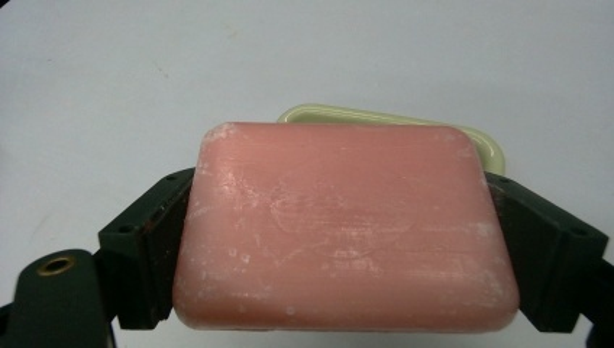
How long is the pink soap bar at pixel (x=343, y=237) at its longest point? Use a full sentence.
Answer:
Measured along its longest side, the pink soap bar at pixel (x=343, y=237) is about 2.8 inches.
